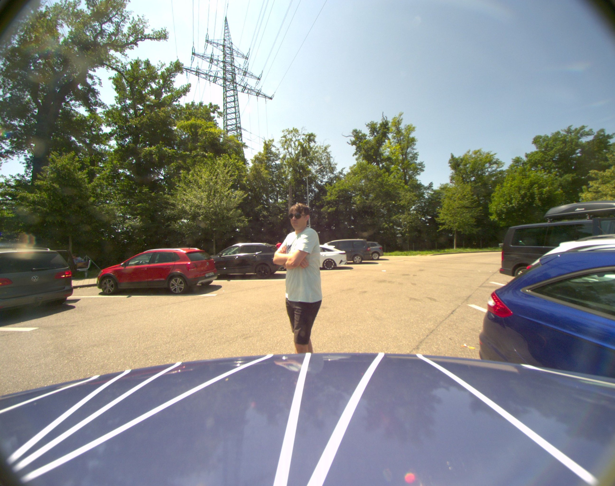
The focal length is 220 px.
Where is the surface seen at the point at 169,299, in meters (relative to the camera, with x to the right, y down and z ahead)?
(-4.47, 1.73, 6.94)

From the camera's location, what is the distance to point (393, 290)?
23.6 feet

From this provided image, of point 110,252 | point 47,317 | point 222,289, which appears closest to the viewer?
point 47,317

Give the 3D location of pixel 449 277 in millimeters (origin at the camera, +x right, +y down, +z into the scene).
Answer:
(6109, 1378, 9384)

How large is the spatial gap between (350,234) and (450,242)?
22.8 meters

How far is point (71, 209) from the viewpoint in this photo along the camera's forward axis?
11.3 meters

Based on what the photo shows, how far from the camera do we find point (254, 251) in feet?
31.5

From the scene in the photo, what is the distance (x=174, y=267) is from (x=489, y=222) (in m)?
49.2

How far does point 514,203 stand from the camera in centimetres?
2446

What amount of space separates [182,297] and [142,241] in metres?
16.9

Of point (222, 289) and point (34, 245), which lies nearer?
point (222, 289)

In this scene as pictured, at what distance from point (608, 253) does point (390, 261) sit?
1434cm

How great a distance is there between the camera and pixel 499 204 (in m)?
25.9

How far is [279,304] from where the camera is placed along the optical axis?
213 cm

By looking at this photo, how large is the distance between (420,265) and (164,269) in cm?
1364

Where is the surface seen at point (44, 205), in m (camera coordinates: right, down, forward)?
(-13.89, -2.10, 11.34)

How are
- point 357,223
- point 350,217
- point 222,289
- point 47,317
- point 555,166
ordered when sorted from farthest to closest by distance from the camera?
point 555,166 > point 357,223 > point 350,217 > point 222,289 > point 47,317

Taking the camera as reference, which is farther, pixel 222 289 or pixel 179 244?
pixel 179 244

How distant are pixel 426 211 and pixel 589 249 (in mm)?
35210

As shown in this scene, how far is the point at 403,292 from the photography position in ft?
22.4

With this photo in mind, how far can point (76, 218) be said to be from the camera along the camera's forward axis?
39.4 ft

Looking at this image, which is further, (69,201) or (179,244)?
(179,244)

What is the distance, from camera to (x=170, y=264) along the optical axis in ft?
22.9
